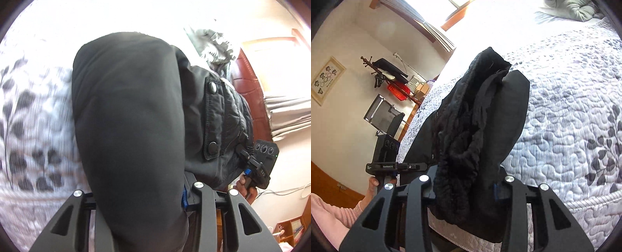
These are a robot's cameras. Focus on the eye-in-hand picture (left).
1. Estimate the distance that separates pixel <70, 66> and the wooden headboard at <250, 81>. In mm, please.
~1663 millimeters
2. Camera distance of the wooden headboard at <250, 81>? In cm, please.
~101.5 centimeters
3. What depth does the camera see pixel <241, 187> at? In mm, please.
~238 millimeters
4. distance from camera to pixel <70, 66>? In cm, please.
~11.0 centimeters
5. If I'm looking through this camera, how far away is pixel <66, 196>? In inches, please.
~3.5 inches
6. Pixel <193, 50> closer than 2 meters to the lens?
yep
